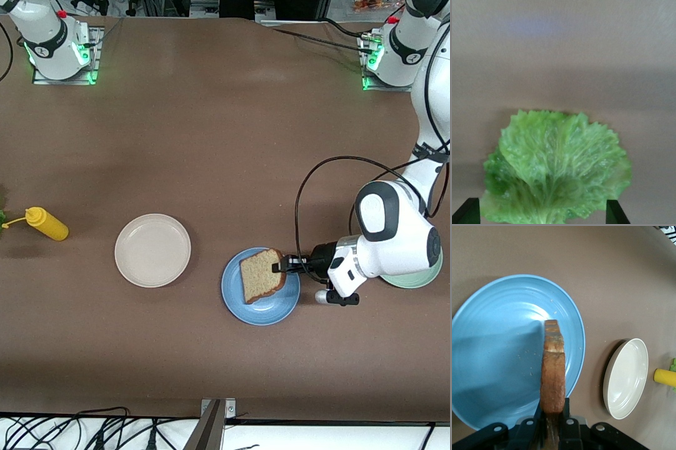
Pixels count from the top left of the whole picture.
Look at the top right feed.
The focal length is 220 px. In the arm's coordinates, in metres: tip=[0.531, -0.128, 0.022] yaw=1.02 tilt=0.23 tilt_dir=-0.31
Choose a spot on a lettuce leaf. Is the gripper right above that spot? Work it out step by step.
Lettuce leaf: at (557, 164)
Where the gripper would land: (544, 202)
Offset right in the image ≈ 0.010 m
Offset up in the image ≈ 0.030 m
Image right, in the arm's axes = (cos(yaw), sin(yaw)) = (cos(1.02), sin(1.02)) = (0.523, 0.852)
Image up, in the arm's axes = (-sin(yaw), cos(yaw)) = (-0.852, 0.523)
Move = offset right × image right + offset up × image up = 0.010 × (0.523, 0.852) + 0.030 × (-0.852, 0.523) = (-0.020, 0.024) m
Goal = tip + move = (0.531, -0.128) + (-0.020, 0.024) = (0.511, -0.104) m
Length of the move = √((-0.020)² + 0.024²) = 0.031 m
Lined up (within 0.02 m)? 0.031 ≥ 0.02, so no
